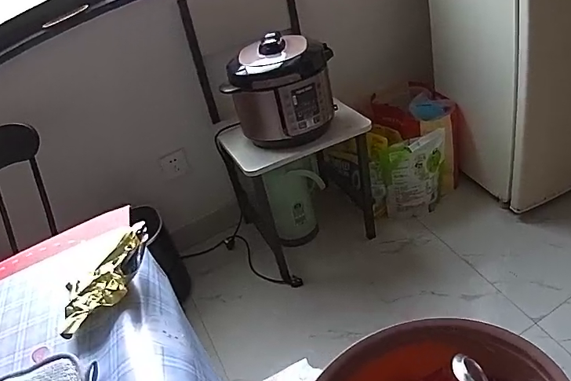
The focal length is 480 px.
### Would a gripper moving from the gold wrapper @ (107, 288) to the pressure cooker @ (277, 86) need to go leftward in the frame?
No.

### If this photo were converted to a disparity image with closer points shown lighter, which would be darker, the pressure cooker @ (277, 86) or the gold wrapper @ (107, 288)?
The pressure cooker.

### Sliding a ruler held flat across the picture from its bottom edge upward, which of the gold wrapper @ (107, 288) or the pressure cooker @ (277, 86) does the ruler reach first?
The gold wrapper.

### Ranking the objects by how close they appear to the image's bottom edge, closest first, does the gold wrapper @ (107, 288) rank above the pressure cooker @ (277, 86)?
Yes.

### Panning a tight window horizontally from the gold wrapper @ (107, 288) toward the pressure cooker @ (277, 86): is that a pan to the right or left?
Right.

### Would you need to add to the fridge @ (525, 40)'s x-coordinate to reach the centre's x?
No.

